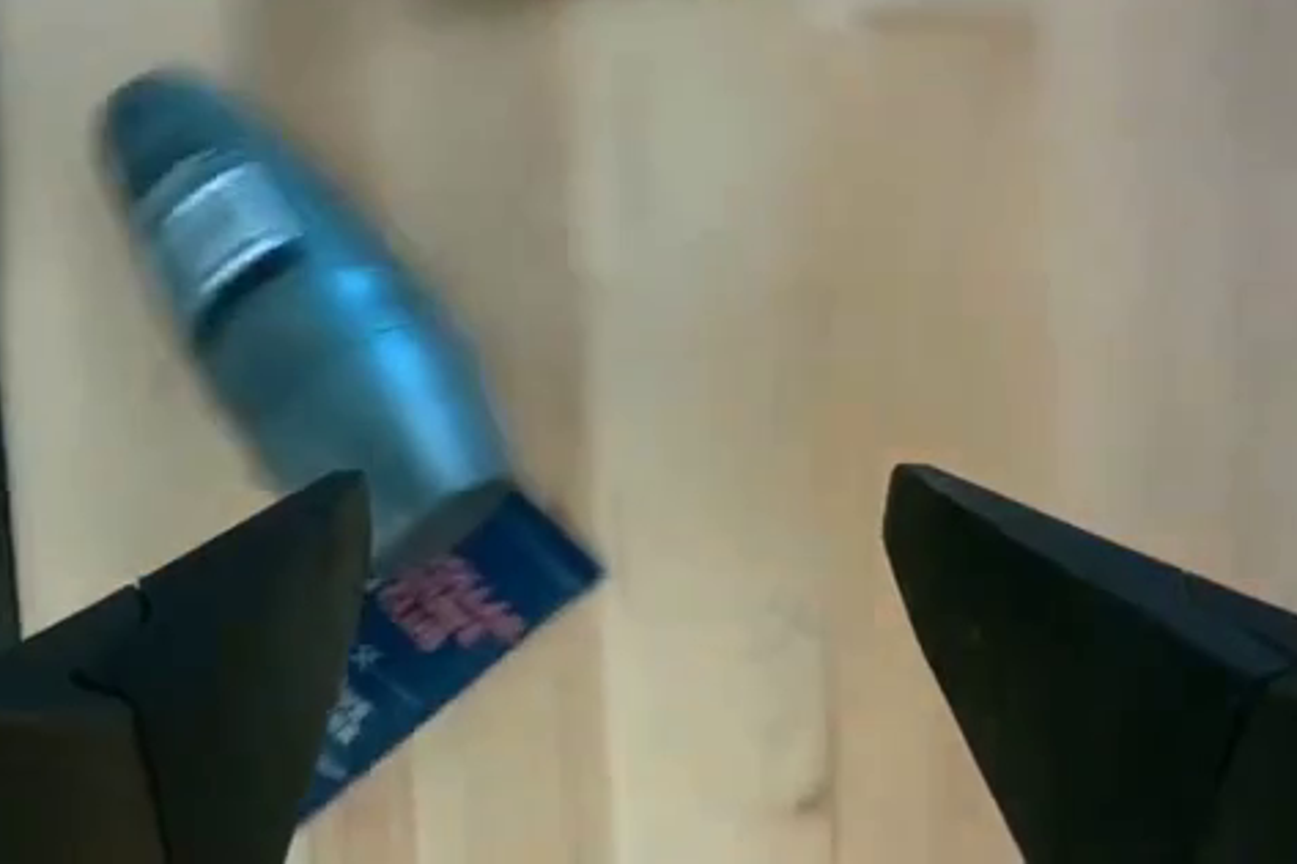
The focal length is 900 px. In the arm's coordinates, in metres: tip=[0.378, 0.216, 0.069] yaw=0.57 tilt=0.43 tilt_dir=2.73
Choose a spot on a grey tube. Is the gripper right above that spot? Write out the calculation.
Grey tube: pixel (300, 346)
Where the gripper would land: (705, 458)
Gap right in the picture ≈ -0.063 m
Gap up in the picture ≈ 0.021 m
Picture right, in the arm's axes = (cos(yaw), sin(yaw)) = (cos(0.57), sin(0.57)) = (0.842, 0.540)
Picture up, in the arm's axes = (-sin(yaw), cos(yaw)) = (-0.540, 0.842)
Move = gap right × picture right + gap up × picture up = -0.063 × (0.842, 0.540) + 0.021 × (-0.540, 0.842) = (-0.064, -0.016) m
Target = tip + move = (0.378, 0.216) + (-0.064, -0.016) = (0.314, 0.200) m
Length of the move = √((-0.064)² + (-0.016)²) = 0.066 m
Lined up (within 0.02 m)? 0.066 ≥ 0.02, so no
